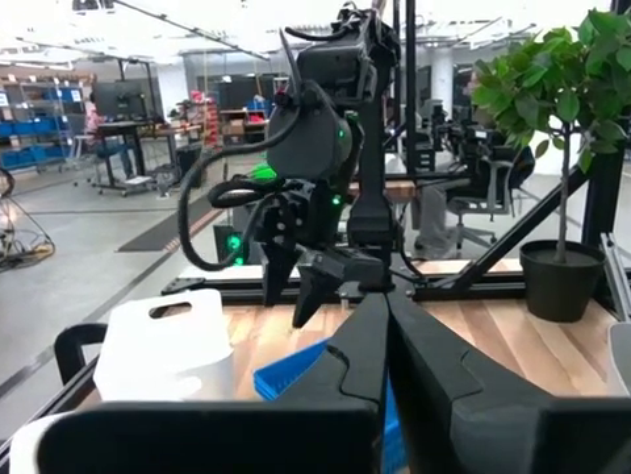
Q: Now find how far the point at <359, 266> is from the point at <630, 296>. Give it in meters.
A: 0.452
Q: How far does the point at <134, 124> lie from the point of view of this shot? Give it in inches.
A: 196.8
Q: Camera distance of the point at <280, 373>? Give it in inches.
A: 18.3
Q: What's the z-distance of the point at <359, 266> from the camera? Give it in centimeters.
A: 43.6
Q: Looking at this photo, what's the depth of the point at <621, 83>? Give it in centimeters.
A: 48.8
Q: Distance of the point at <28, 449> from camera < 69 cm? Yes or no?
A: yes
